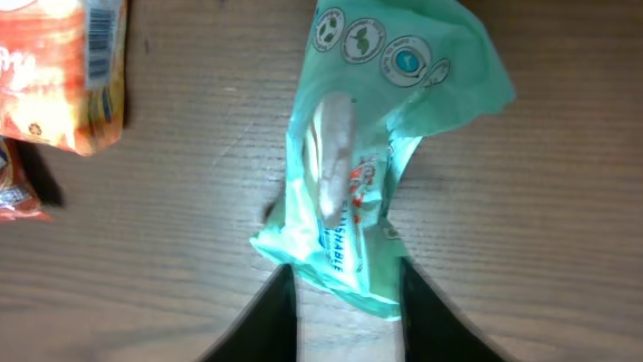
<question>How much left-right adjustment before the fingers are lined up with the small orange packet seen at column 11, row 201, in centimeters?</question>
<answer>Left 14.5 centimeters.</answer>
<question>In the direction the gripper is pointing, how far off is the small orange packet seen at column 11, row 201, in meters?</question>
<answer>0.065 meters.</answer>
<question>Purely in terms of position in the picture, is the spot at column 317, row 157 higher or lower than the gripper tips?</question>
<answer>Higher.</answer>
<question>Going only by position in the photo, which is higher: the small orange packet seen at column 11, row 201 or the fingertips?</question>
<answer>The small orange packet seen at column 11, row 201.</answer>
